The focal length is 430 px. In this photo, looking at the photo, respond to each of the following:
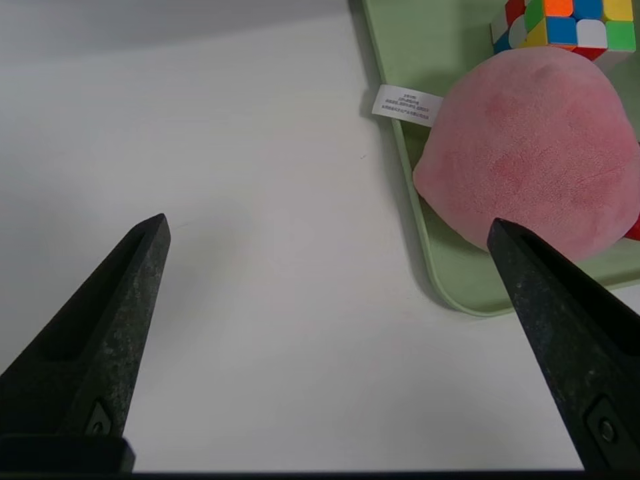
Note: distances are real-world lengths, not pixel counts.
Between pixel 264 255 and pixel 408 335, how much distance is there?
0.10 m

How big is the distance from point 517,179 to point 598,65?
0.12 m

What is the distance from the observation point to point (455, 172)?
0.24 metres

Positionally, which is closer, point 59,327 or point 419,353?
point 59,327

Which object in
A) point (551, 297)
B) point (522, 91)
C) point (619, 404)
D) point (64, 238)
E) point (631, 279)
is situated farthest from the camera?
point (631, 279)

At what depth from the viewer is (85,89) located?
27.0 centimetres

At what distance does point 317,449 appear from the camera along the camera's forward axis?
0.837 feet

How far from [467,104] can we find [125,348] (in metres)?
0.22

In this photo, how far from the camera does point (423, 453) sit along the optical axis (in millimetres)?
263

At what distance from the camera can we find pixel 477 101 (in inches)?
9.29

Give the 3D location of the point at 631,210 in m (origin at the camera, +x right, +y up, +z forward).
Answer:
(0.157, 0.015, 0.225)

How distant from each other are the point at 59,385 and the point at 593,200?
0.759 feet

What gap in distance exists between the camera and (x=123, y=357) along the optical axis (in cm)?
8.5

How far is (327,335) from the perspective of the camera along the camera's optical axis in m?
0.27

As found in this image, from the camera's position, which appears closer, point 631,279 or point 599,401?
point 599,401

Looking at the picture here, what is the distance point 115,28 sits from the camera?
0.917ft

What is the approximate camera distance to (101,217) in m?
0.26

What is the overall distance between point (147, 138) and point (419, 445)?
0.26 m

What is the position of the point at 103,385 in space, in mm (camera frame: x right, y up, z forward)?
(-39, -26, 75)

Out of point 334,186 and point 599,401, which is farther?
point 334,186

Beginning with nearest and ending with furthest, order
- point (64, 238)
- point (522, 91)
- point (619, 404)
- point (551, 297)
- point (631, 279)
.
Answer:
point (619, 404) < point (551, 297) < point (522, 91) < point (64, 238) < point (631, 279)

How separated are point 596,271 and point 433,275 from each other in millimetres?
116

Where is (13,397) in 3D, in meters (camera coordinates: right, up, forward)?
(-0.048, -0.025, 0.064)
